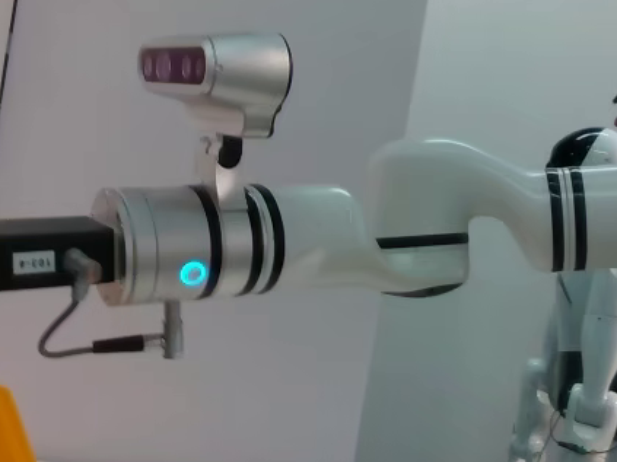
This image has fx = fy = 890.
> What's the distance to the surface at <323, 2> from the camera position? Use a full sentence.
The range from the camera to the surface at <323, 2> is 88.7 centimetres.
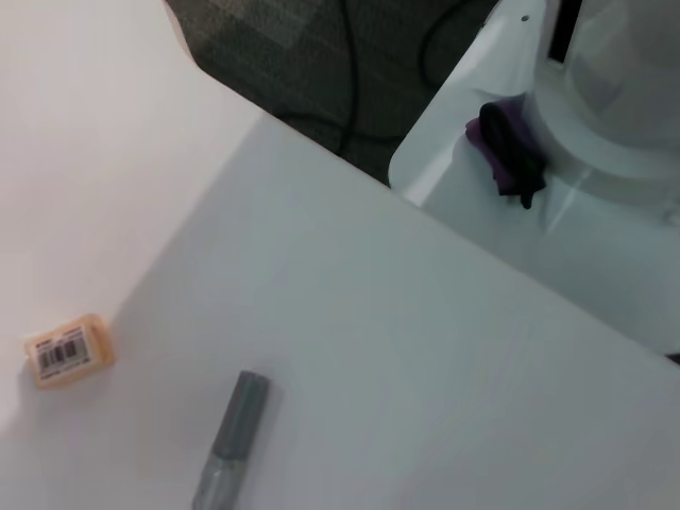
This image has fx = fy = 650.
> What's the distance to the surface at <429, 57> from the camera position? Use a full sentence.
The range from the camera to the surface at <429, 57> is 122.4 centimetres.
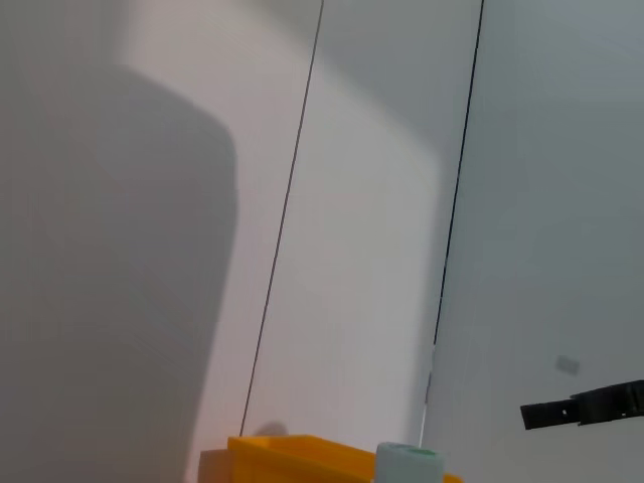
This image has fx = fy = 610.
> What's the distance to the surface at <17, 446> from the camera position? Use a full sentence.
The range from the camera to the surface at <17, 446> is 46.9 centimetres.
